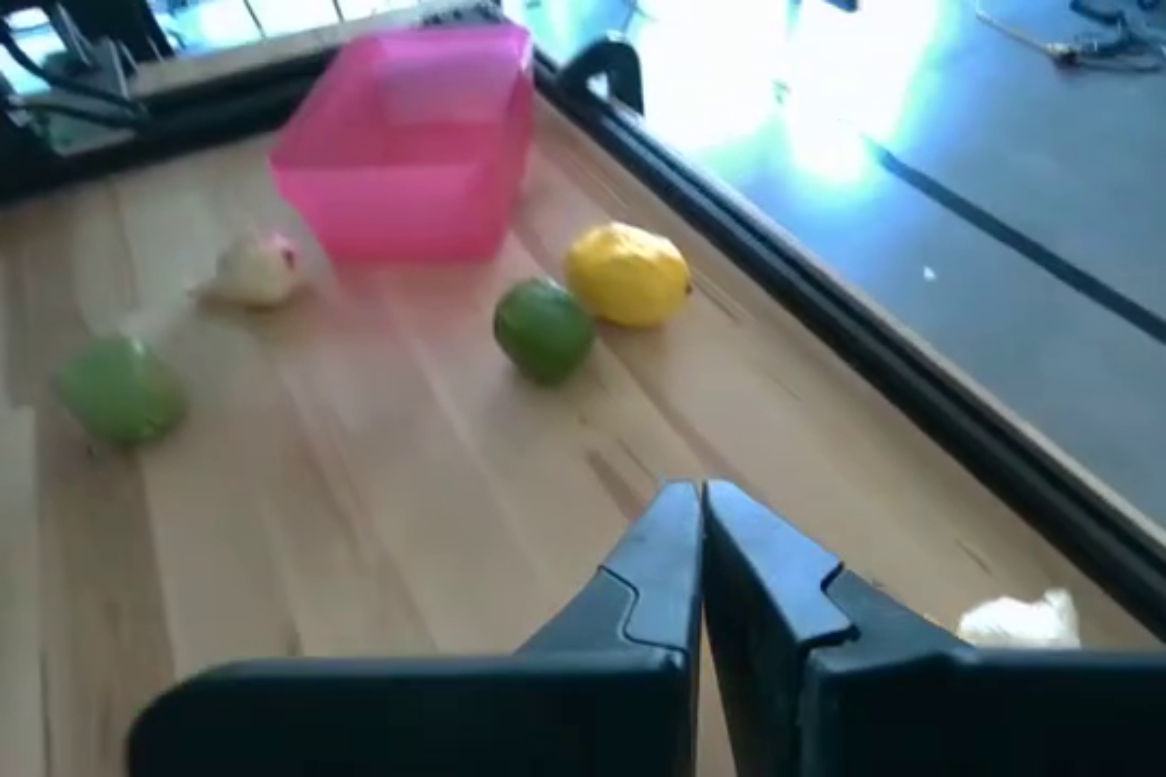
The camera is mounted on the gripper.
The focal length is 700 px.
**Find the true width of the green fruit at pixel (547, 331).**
about 0.049 m

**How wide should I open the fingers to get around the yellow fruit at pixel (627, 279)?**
about 0.064 m

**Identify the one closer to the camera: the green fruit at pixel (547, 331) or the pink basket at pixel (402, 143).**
the green fruit

